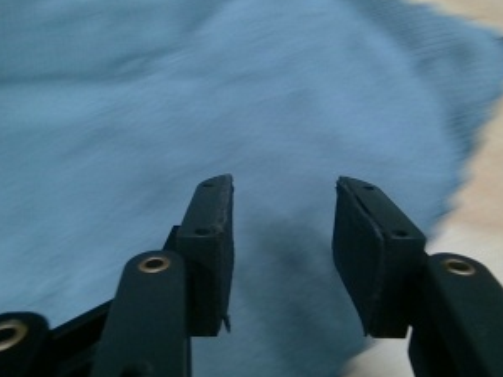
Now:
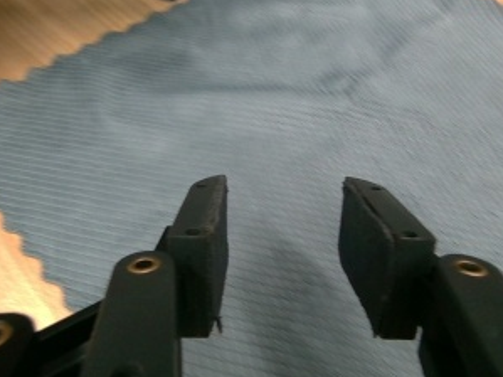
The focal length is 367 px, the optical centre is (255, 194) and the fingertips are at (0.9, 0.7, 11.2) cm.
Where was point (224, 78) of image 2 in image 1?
[17, 69]
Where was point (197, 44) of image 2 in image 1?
out of view
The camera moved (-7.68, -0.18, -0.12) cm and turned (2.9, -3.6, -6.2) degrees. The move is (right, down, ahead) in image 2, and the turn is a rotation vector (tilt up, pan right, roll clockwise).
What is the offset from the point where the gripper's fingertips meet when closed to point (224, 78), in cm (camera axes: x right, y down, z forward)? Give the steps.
Match in image 1: (17, 69)
Lens distortion: small
Without the rotation = (17, 69) rotated by (-2.9, 3.6, 6.2) degrees = (65, 71)
Disparity in x = 65 − 224 = -159 px
Pixels from centre = 65 − 255 = -190 px
Depth = (focal length × move right − pixels from centre × move ahead) / disparity = (367 × (-7.68) − (-190) × (-0.12)) / (-159) = (-2818.56 − 22.8) / (-159) = -2841.36 / (-159) = 17.9 cm
Right of the camera = (x − centre x) × depth / focal length = (224 − 255) × 17.9 / 367 = -1.5 cm
Down from the camera = (y − centre y) × depth / focal length = (78 − 194) × 17.9 / 367 = -5.7 cm
From the fingertips = (right, down, depth) − fingertips = (-1.5, -5.7, 17.9) − (0.9, 0.7, 11.2) = (-2.4, -6.4, 6.7) cm
Is that point where the fingertips would close? no
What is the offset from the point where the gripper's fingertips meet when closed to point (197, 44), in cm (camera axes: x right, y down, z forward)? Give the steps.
Match in image 1: out of view, so can't triangulate
Depth by eye ≈ 18.4 cm
Right of the camera = (x − centre x) × depth / focal length = (197 − 255) × 18.4 / 367 = -2.9 cm
Down from the camera = (y − centre y) × depth / focal length = (44 − 194) × 18.4 / 367 = -7.5 cm
From the fingertips = (right, down, depth) − fingertips = (-2.9, -7.5, 18.4) − (0.9, 0.7, 11.2) = (-3.8, -8.2, 7.2) cm
Is that point where the fingertips would close? no
